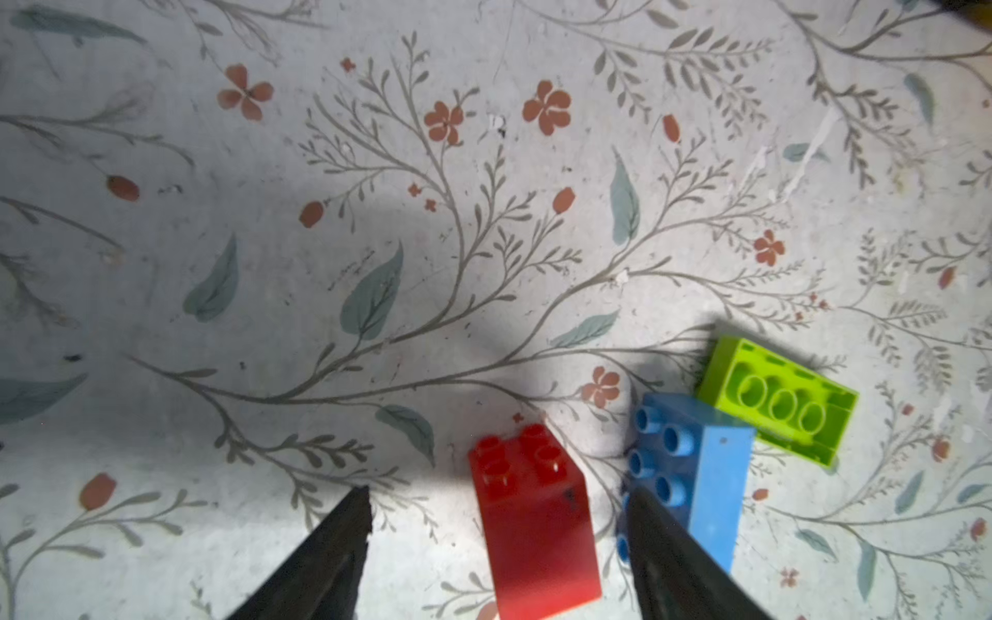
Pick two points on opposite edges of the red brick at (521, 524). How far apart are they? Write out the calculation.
True size ~ 3.1 cm
Endpoints: (484, 532), (590, 512)
Size in pixels = sqrt((590 - 484)**2 + (532 - 512)**2) = 108 px
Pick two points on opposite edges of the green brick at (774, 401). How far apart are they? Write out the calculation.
True size ~ 3.0 cm
Endpoints: (759, 435), (794, 362)
Size in pixels = sqrt((794 - 759)**2 + (435 - 362)**2) = 81 px
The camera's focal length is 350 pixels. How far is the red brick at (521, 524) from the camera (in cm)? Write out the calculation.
Depth = focal length * true size / size in pixels = 350 * 3.1 / 108 = 10.0 cm
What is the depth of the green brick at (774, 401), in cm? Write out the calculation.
Depth = focal length * true size / size in pixels = 350 * 3.0 / 81 = 13.0 cm
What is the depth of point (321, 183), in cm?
10.8
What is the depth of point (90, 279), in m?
0.098
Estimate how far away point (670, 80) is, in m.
0.127
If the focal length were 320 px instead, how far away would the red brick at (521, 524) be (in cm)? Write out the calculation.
Depth = focal length * true size / size in pixels = 320 * 3.1 / 108 = 9.2 cm
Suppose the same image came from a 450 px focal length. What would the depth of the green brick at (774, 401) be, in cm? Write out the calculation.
Depth = focal length * true size / size in pixels = 450 * 3.0 / 81 = 16.7 cm
